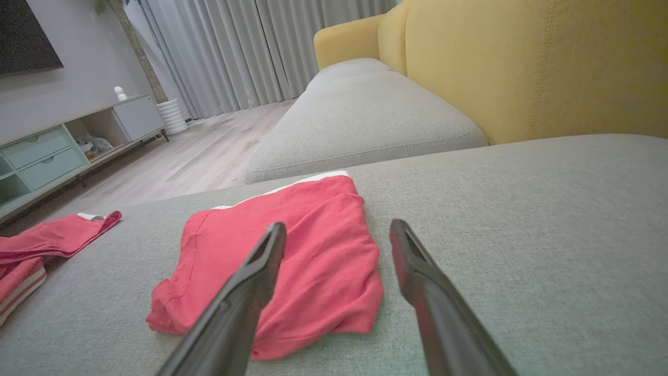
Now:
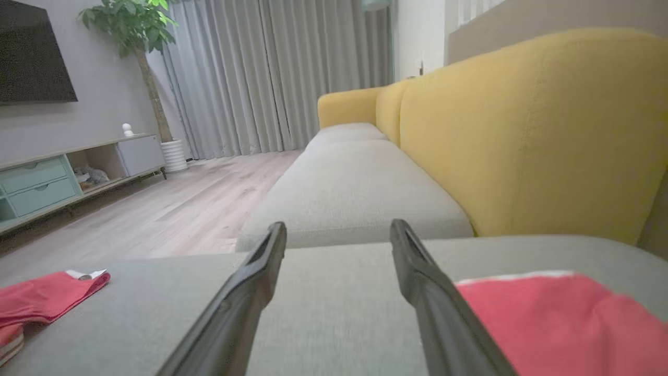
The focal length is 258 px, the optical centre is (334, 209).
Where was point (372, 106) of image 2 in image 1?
[374, 37]
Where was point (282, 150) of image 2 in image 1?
[281, 100]
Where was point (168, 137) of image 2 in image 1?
[163, 97]
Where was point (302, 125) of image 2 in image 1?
[300, 72]
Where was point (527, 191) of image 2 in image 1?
[551, 91]
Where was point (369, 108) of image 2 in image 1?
[370, 42]
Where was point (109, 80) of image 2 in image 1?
[92, 41]
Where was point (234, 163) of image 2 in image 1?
[234, 118]
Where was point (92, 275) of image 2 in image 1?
[103, 216]
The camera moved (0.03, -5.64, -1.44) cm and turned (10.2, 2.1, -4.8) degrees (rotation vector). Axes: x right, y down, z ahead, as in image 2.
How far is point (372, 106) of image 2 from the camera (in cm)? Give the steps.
Same point in image 1: (374, 37)
Lens distortion: small
Corrected for the turn = (374, 37) rotated by (-10.2, -2.1, 4.8) degrees = (372, 101)
Shift in y = 101 − 106 = -5 px, too small to triangulate
Depth ≈ 257.3 cm
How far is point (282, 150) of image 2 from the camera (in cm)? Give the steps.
Same point in image 1: (281, 100)
Lens distortion: small
Corrected for the turn = (281, 100) rotated by (-10.2, -2.1, 4.8) degrees = (281, 146)
Shift in y = 146 − 150 = -4 px, too small to triangulate
Depth ≈ 367.7 cm
